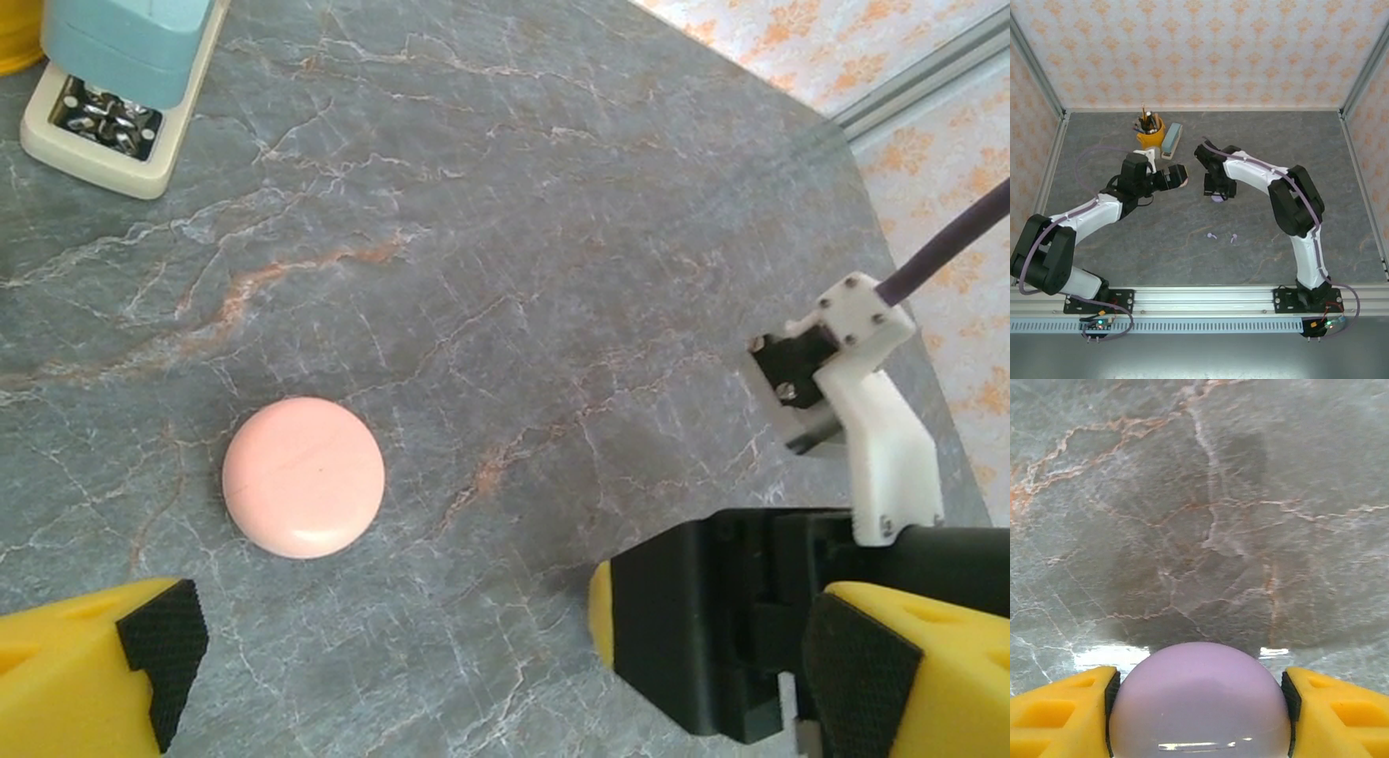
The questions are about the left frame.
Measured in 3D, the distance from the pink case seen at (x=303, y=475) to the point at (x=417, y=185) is 149 millimeters.
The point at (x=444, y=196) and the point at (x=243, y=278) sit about 106 millimeters from each other.
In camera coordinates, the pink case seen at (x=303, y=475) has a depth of 183 millimeters.
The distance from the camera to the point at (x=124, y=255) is 193 millimeters.
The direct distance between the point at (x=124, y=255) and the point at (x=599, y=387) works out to 205 millimeters.
